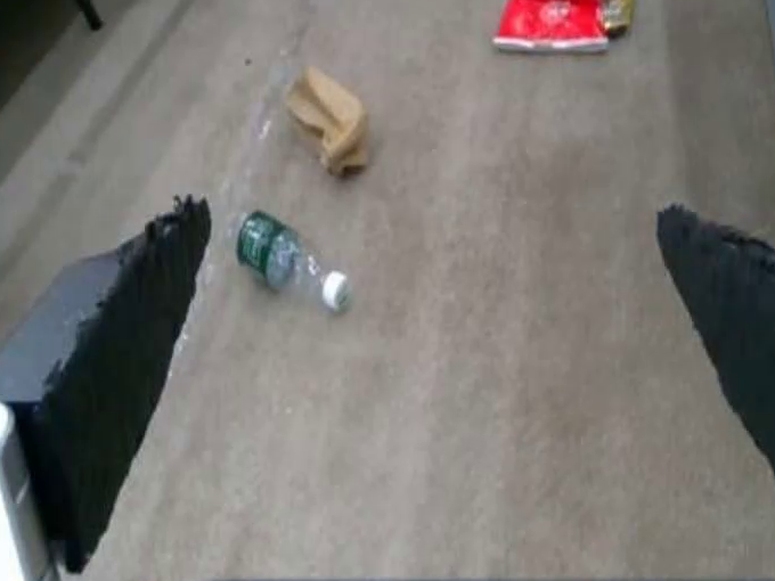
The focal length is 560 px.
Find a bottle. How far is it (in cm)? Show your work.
Pixel: (271, 247)
Edge pixels: (241, 224), (340, 310)
Apparent size = sqrt((340 - 241)^2 + (310 - 224)^2) = 131 px
Physical size: about 15.2 cm
Distance from the camera = focal length * physical size / apparent size = 560 * 15.2 / 131 = 65.0 cm
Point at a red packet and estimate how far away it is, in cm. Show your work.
Pixel: (552, 11)
Edge pixels: (505, 10), (600, 10)
Apparent size = 600 - 505 = 95 px
Physical size: about 14.0 cm
Distance from the camera = focal length * physical size / apparent size = 560 * 14.0 / 95 = 82.5 cm
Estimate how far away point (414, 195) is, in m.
0.75
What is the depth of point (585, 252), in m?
0.64
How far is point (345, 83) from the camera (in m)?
0.92
